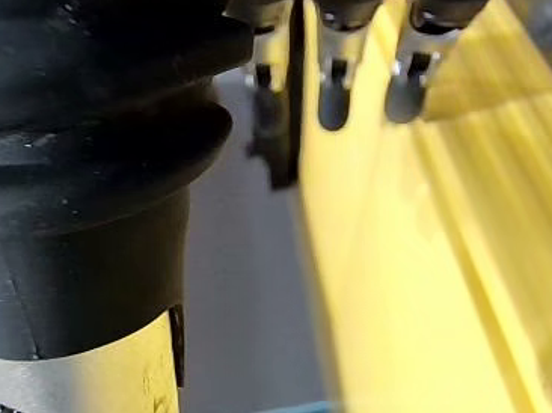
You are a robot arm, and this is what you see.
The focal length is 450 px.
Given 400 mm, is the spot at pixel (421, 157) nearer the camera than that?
Yep.

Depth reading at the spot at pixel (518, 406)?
123 mm.

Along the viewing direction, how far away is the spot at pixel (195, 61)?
54 mm.

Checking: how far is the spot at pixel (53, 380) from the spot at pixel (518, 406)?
116 mm.

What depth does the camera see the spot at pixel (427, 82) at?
143 mm.

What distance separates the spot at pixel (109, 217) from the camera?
52 mm.

